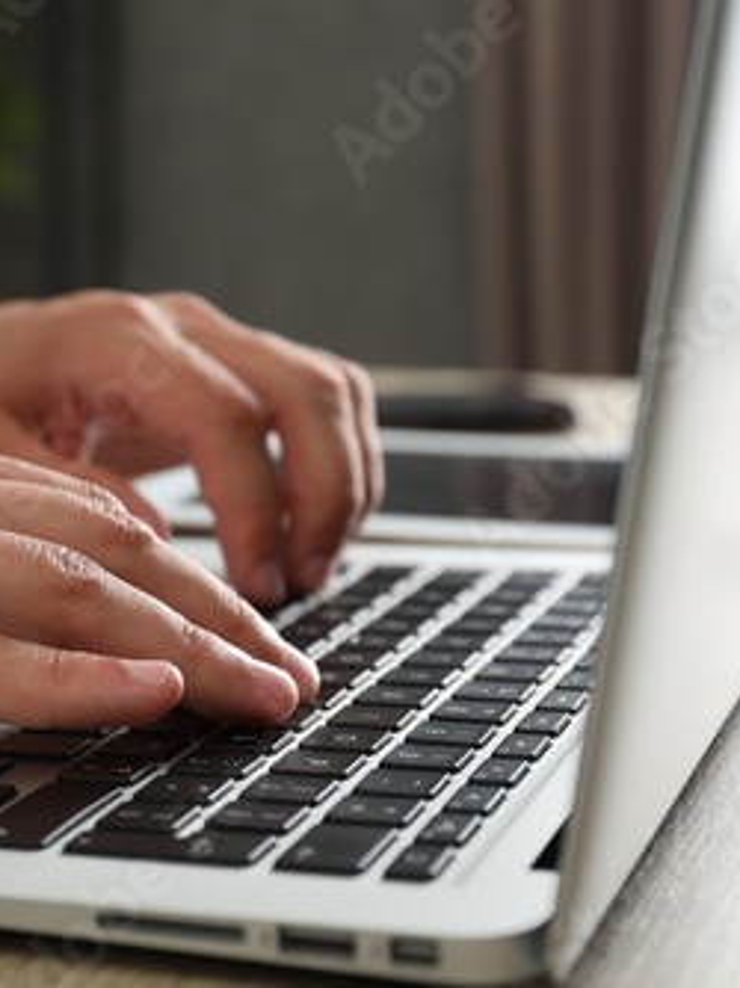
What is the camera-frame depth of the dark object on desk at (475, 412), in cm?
129.4
